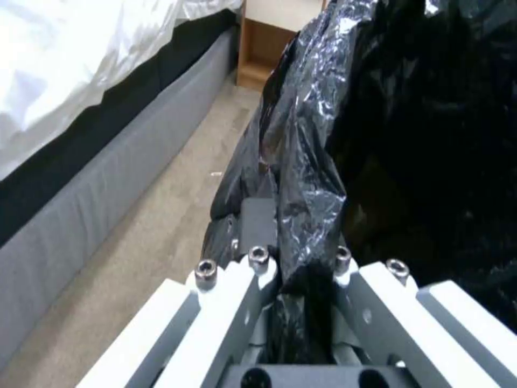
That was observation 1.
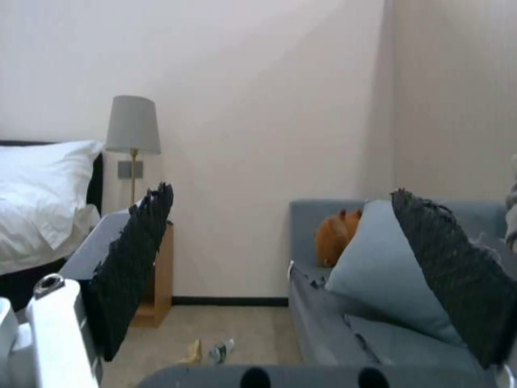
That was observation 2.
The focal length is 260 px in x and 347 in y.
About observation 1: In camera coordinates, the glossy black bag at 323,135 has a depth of 106 mm.
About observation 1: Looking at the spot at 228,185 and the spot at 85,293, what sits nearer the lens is the spot at 228,185.
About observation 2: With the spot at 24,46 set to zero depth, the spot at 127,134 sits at -310 mm.
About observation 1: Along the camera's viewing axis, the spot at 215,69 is 1247 mm out.
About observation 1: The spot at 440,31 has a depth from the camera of 158 mm.
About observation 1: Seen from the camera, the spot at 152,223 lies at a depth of 764 mm.
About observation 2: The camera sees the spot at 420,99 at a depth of 1642 mm.
